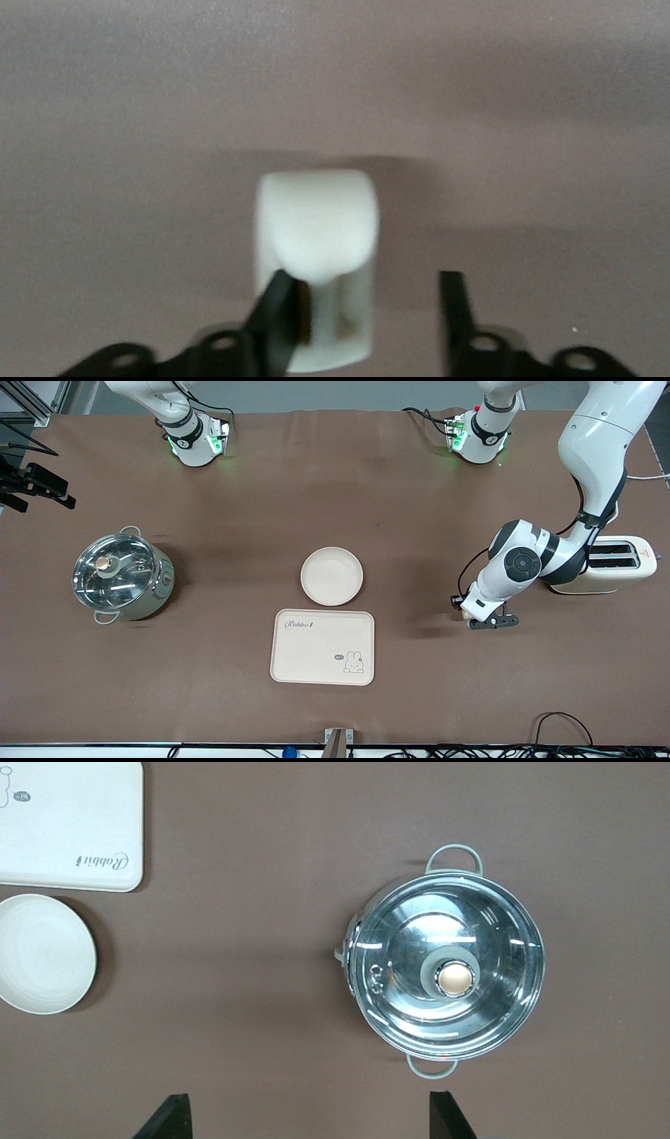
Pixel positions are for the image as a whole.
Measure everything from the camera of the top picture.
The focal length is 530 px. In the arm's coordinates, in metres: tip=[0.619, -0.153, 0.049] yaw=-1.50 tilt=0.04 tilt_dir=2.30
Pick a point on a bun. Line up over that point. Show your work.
Bun: at (316, 223)
Going straight down, the gripper lands at: (366, 320)
Error right in the image ≈ -0.010 m
Error up in the image ≈ 0.036 m
Image right, in the arm's axes = (cos(yaw), sin(yaw)) = (cos(-1.50), sin(-1.50)) = (0.071, -0.997)
Image up, in the arm's axes = (-sin(yaw), cos(yaw)) = (0.997, 0.071)
Move = error right × image right + error up × image up = -0.010 × (0.071, -0.997) + 0.036 × (0.997, 0.071) = (0.035, 0.013) m
Goal = tip + move = (0.619, -0.153) + (0.035, 0.013) = (0.654, -0.140) m
Length of the move = √(0.035² + 0.013²) = 0.037 m
Lined up to begin with (within 0.02 m)? 0.037 ≥ 0.02, so no
